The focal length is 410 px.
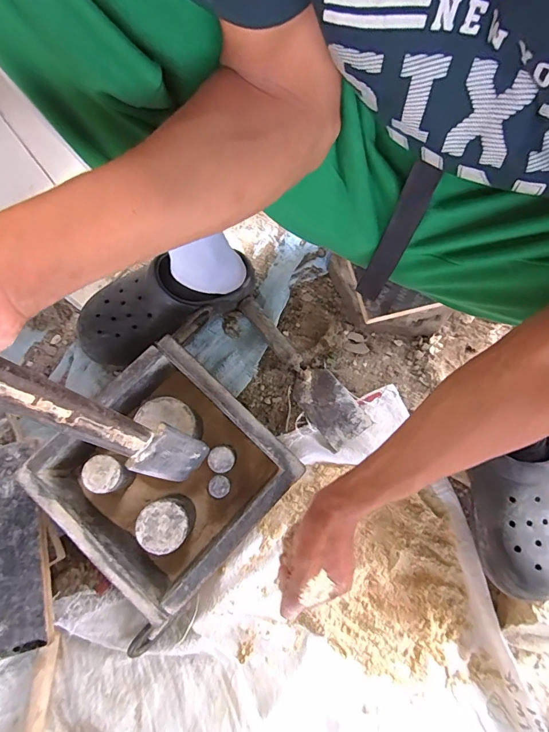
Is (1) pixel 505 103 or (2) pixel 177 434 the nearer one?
(1) pixel 505 103

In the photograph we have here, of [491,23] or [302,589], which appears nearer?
[491,23]

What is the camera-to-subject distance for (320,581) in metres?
0.386

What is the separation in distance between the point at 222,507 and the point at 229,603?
0.410 ft

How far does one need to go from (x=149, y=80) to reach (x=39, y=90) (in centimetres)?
8.3

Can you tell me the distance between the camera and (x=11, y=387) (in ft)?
0.828

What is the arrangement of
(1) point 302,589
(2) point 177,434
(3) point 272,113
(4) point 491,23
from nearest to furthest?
(4) point 491,23, (3) point 272,113, (1) point 302,589, (2) point 177,434

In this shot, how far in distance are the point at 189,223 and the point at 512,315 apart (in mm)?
298

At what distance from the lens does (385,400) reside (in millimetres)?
607

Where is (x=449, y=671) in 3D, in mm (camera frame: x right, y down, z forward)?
(224, 390, 519)

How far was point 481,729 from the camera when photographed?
51.4 centimetres

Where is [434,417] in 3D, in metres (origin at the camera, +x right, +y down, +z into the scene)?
(0.138, 0.045, 0.351)

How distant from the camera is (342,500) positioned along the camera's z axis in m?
0.397

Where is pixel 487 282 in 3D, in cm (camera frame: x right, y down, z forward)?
(19.1, -7.5, 36.3)

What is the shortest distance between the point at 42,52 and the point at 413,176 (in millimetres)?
278

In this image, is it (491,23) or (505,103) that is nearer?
(491,23)

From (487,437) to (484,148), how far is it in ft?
0.675

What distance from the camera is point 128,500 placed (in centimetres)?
53.3

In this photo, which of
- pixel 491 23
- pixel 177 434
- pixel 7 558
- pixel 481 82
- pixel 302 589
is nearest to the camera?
pixel 491 23

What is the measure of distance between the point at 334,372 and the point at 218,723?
475 millimetres

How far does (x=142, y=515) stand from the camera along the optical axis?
460mm

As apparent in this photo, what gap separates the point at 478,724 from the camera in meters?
0.515

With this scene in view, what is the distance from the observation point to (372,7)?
209 millimetres
